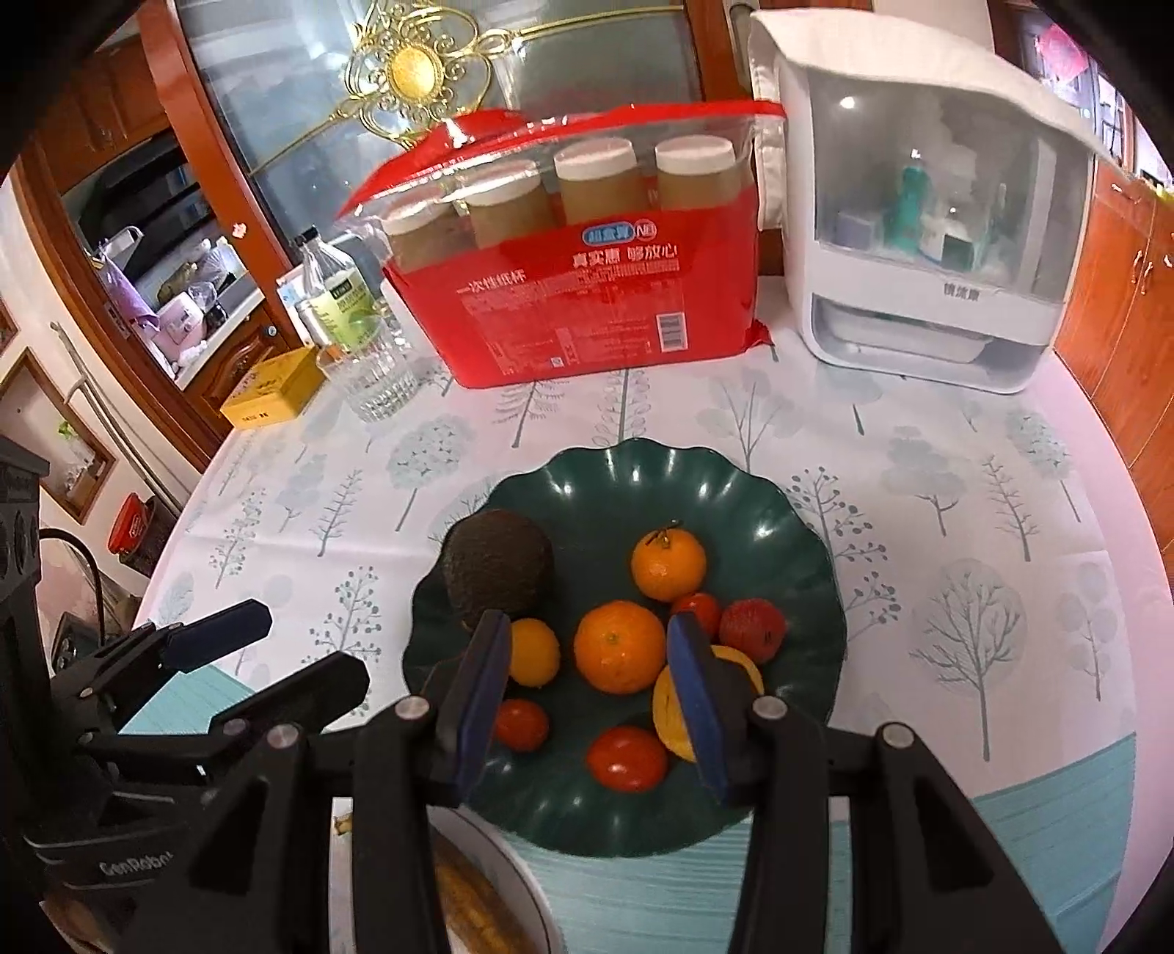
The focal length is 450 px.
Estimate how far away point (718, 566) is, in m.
0.245
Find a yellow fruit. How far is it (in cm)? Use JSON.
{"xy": [536, 643], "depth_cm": 21.9}
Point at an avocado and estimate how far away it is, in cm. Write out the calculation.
Position in the image: (495, 555)
Edge pixels: (443, 576), (552, 553)
Size in the image = sqrt((552 - 443)**2 + (576 - 553)**2) = 111 px
Physical size ~ 6.1 cm
Distance = focal length * physical size / size in the image = 450 * 6.1 / 111 = 24.7 cm
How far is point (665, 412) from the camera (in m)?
0.338
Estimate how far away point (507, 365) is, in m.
0.375
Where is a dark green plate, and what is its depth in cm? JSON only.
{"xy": [593, 501], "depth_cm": 28.7}
